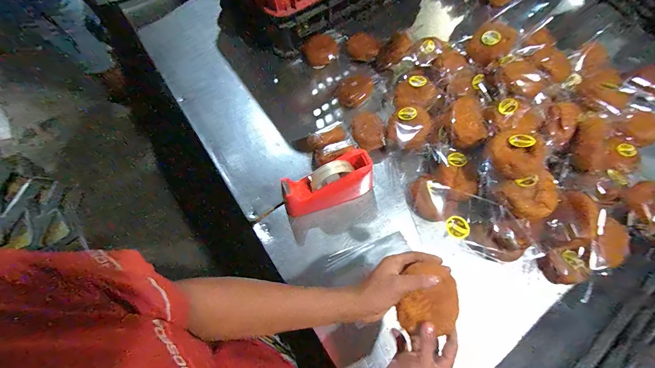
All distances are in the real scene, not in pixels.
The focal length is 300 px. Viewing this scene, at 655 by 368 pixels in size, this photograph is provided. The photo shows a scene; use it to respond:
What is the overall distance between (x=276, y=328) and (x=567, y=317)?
568 mm

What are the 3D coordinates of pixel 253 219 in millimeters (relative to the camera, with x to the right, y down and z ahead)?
(-172, 84, 700)

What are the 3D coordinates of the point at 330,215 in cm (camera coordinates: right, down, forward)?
(0.7, 7.2, 69.6)

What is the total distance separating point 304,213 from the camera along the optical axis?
2.229 feet

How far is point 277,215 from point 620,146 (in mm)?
808

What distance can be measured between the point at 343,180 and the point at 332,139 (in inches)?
4.39

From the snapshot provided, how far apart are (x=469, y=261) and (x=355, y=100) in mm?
468

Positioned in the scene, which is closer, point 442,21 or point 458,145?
point 458,145

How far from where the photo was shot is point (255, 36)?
775 millimetres

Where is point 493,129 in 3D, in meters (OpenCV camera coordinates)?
(0.339, -0.112, 0.612)

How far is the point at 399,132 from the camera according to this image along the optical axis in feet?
2.334

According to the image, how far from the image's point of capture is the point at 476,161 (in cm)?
61.4

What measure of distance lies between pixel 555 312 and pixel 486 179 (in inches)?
11.89

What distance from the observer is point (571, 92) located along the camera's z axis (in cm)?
73.5

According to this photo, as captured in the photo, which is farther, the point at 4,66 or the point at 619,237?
the point at 619,237

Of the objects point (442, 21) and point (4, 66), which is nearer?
point (4, 66)

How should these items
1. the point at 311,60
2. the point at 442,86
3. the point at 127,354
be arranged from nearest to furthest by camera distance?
the point at 127,354, the point at 442,86, the point at 311,60

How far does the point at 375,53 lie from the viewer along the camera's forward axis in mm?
845

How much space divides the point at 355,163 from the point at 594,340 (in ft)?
1.757

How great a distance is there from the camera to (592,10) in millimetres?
890

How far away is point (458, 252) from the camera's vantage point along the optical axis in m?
0.645

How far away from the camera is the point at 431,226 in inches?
25.79

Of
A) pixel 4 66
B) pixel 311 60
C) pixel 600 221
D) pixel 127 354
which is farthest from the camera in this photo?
pixel 311 60
